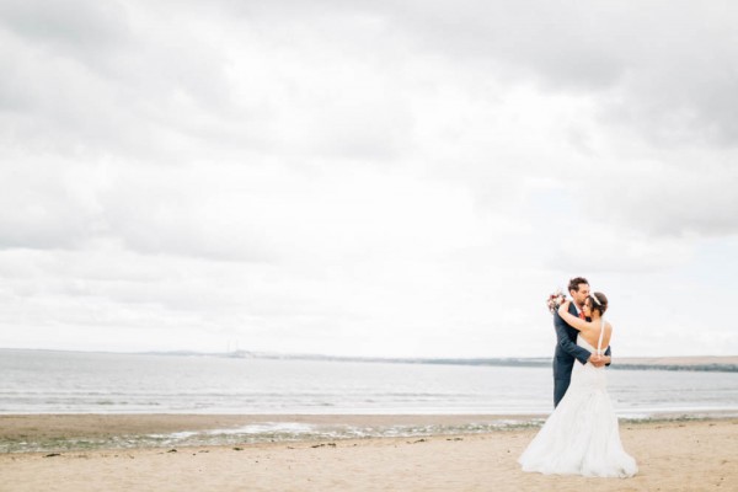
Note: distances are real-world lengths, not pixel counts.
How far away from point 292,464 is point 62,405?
95.6ft

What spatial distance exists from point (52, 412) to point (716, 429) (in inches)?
1105

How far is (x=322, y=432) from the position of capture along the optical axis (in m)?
23.8

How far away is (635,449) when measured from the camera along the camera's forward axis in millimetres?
13969

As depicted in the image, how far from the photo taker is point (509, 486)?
29.8 ft

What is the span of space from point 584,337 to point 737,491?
9.21 feet

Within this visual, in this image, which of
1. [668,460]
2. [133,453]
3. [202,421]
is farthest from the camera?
[202,421]

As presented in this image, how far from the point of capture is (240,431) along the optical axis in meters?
23.6

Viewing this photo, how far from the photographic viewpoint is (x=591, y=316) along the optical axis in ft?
29.7

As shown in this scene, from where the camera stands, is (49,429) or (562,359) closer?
(562,359)

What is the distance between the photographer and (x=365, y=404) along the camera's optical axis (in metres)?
44.9

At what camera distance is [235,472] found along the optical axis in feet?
35.7

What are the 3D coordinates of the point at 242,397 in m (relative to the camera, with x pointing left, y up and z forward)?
(9.65, -11.62, 48.56)

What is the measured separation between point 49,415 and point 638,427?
24.6 meters

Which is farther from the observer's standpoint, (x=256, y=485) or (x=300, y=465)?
(x=300, y=465)

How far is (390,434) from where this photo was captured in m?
22.9

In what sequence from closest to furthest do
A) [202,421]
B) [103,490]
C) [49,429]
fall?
[103,490]
[49,429]
[202,421]

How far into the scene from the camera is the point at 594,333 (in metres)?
8.98

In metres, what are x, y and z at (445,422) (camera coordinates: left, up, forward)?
(-3.49, -8.02, 28.83)

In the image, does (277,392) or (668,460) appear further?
(277,392)

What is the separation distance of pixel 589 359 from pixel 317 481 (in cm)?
454

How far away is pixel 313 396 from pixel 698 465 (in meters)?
45.0

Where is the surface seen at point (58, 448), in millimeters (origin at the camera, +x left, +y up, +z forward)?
(8654, -5638, 17688)
